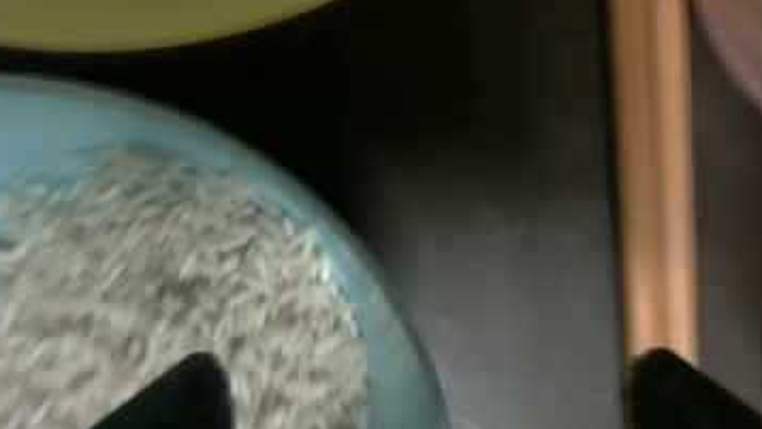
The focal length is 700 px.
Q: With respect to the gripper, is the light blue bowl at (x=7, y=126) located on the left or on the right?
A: left
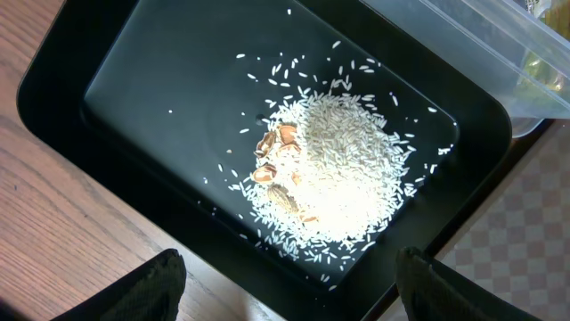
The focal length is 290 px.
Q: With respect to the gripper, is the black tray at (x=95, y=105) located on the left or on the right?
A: left
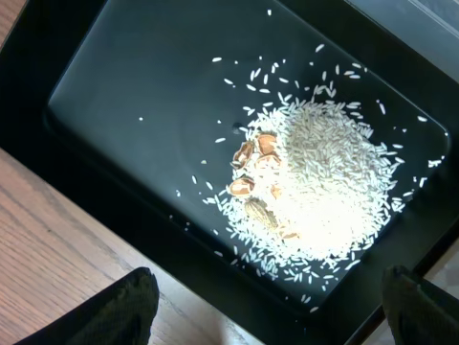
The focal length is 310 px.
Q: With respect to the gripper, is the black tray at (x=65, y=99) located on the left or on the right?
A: left
